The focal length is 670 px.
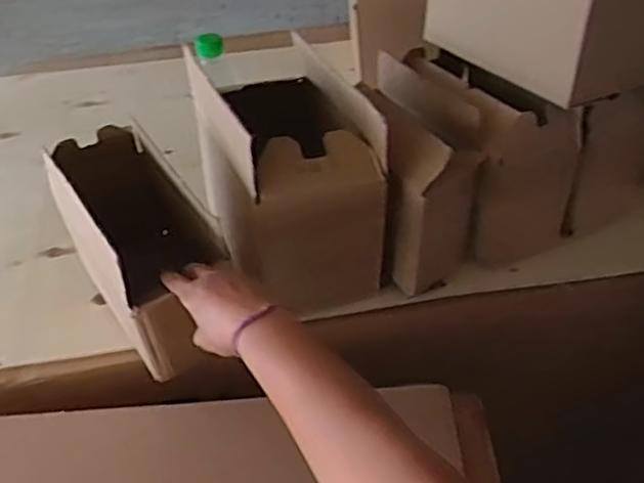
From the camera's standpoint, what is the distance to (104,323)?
2.486 feet

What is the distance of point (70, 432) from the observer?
68.5 centimetres

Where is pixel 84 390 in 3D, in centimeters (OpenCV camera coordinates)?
(-25.3, 15.8, 71.6)

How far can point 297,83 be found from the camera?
80.7 centimetres

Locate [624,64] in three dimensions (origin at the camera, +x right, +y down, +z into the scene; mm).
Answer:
(366, -214, 815)

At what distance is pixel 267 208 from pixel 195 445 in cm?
24.5

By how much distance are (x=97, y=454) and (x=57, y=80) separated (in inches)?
29.21

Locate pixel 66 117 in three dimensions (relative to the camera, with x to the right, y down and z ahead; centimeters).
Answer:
(-40.9, -19.9, 107.6)

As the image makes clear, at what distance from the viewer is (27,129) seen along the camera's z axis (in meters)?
1.06

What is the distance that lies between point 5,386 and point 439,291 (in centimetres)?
48.2

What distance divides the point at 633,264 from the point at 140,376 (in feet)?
2.25

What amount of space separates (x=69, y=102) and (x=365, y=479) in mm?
937

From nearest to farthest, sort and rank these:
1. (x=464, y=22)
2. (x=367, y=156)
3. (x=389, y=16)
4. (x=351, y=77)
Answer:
(x=367, y=156), (x=464, y=22), (x=389, y=16), (x=351, y=77)

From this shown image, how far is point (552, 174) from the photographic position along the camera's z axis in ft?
2.46

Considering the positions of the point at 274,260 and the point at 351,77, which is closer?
the point at 274,260

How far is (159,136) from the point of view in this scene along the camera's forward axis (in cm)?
100.4

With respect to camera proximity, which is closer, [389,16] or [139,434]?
[139,434]

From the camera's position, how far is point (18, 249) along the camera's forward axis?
85.5 centimetres

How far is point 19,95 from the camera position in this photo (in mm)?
1140

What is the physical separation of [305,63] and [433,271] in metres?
0.28

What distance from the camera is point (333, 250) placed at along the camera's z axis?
2.269 feet

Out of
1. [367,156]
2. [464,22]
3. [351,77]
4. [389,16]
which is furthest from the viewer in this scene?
[351,77]

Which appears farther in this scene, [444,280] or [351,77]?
[351,77]
